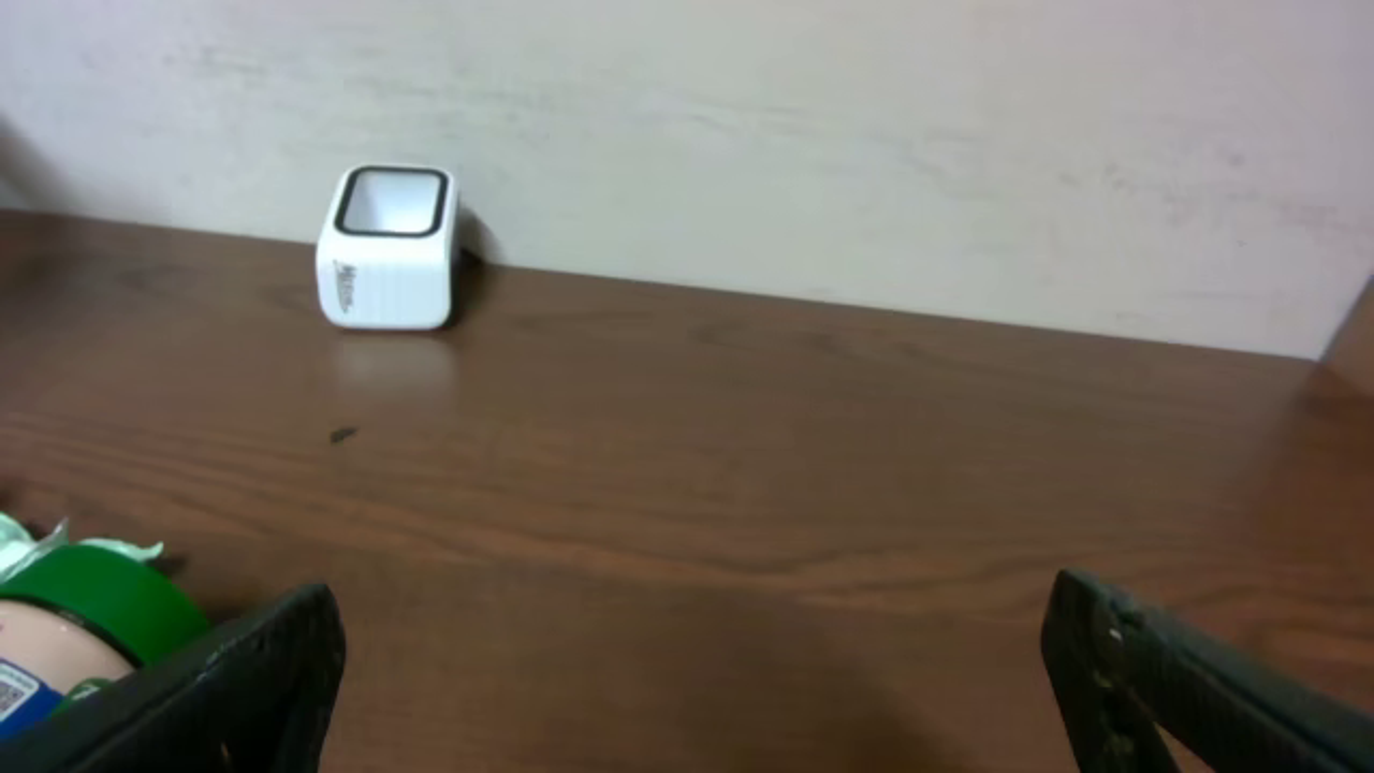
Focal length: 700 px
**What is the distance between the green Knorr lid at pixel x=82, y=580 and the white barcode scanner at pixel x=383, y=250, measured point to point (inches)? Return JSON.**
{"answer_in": 11.7}

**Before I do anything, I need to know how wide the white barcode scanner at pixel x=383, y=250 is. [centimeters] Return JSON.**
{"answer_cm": 8.6}

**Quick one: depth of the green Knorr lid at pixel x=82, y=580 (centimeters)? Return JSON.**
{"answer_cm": 21.3}

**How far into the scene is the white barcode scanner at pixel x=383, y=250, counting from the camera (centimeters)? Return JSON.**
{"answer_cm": 46.8}

